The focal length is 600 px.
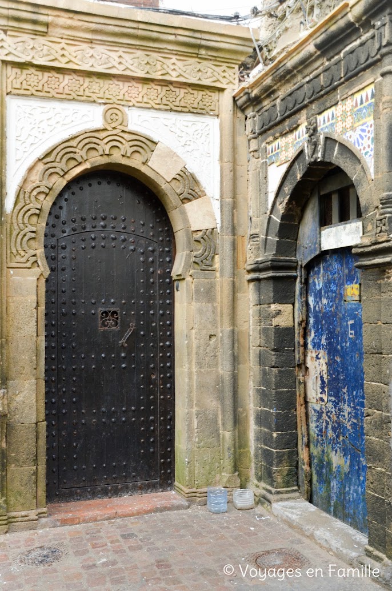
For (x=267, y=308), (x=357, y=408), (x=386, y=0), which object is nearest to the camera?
(x=386, y=0)

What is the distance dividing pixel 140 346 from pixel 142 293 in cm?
52

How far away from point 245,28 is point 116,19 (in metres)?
1.27

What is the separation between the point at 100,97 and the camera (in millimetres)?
5512

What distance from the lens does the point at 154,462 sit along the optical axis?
587 cm

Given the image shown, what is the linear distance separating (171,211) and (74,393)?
77.5 inches

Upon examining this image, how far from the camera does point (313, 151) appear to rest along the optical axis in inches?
193

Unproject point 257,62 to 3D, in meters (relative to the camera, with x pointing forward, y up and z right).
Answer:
(6.09, 2.37, 0.62)

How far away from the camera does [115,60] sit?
18.1 feet

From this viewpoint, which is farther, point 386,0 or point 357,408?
point 357,408

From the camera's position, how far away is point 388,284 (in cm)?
398

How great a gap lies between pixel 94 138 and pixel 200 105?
1.11m

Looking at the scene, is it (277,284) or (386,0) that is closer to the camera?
(386,0)

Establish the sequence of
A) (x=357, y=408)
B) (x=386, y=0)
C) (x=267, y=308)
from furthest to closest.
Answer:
(x=267, y=308) → (x=357, y=408) → (x=386, y=0)

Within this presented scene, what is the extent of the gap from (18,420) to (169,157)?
2.77 meters

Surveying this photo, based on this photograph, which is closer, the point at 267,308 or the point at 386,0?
the point at 386,0

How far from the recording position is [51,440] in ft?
18.1

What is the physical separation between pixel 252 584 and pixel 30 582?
1.51 m

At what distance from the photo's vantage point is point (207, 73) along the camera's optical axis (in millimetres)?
5828

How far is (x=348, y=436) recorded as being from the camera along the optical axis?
16.1 feet

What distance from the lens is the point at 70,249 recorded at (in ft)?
18.4

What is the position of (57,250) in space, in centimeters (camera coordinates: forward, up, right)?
(557, 41, -129)

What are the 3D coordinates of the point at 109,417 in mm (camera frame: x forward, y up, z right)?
(5707, -1160, -825)
